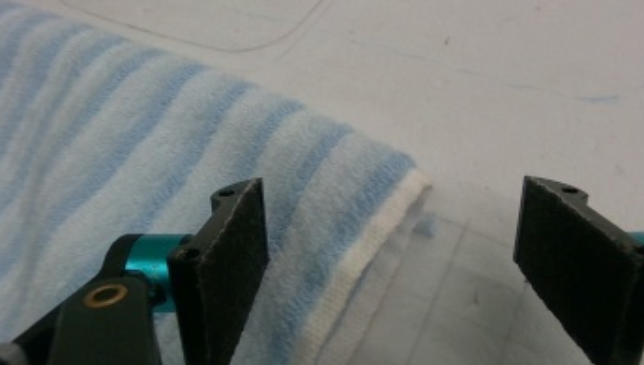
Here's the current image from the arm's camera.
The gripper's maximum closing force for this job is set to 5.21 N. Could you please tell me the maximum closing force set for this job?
The maximum closing force is set to 5.21 N.
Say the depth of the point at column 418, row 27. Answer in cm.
By my estimate, the point at column 418, row 27 is 15.8 cm from the camera.
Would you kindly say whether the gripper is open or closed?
It is open.
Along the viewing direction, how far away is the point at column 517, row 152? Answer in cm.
The point at column 517, row 152 is at a depth of 12.3 cm.
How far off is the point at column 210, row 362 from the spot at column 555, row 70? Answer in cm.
The distance of the spot at column 555, row 70 from the point at column 210, row 362 is about 14.0 cm.
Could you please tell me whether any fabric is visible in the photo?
Yes, it is.
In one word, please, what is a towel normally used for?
Drying
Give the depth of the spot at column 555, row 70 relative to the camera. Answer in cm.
The spot at column 555, row 70 sits 13.7 cm from the camera.
